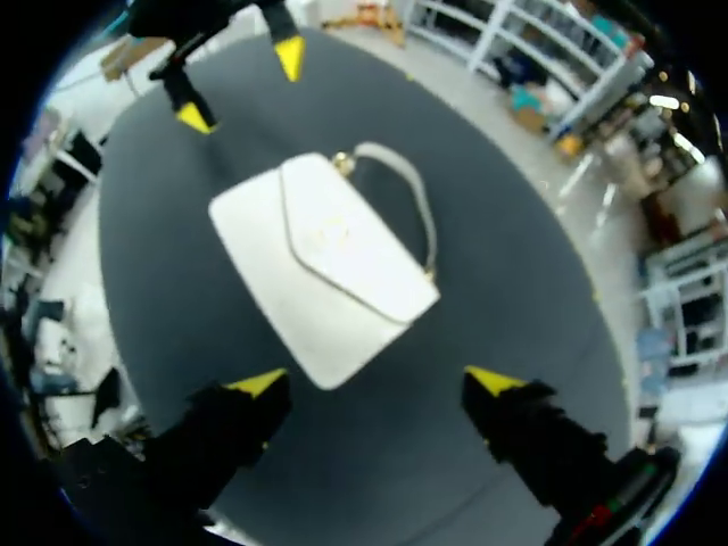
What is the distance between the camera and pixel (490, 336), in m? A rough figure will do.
About 0.26 m
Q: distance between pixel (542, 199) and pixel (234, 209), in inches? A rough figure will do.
About 18 in
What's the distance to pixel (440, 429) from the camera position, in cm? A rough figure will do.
About 23 cm
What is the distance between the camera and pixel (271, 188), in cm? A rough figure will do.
About 20 cm
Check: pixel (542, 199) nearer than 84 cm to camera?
Yes
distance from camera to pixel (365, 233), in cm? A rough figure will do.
About 21 cm
